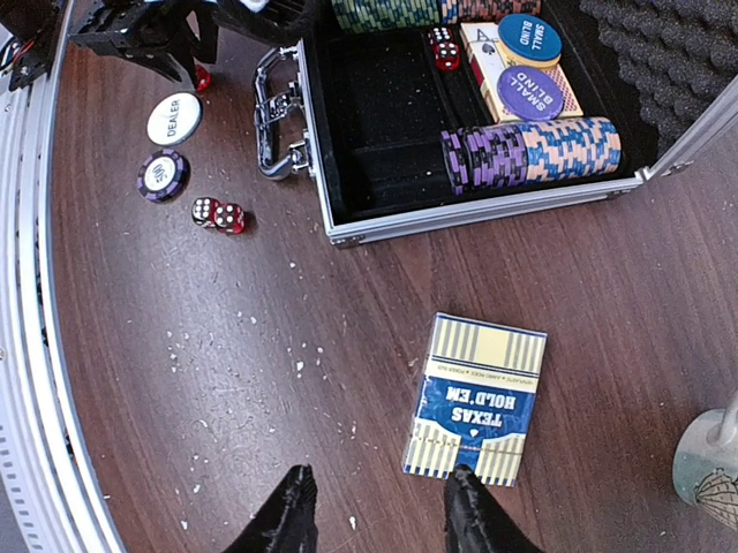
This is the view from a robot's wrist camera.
In the actual world, the spot at (665, 114) is how far from the spot at (550, 114)?
approximately 7.7 centimeters
Need depth of the spot at (322, 385) from the camera.
approximately 22.4 centimeters
What's the range from the camera to the spot at (665, 114)?
approximately 18.0 centimeters
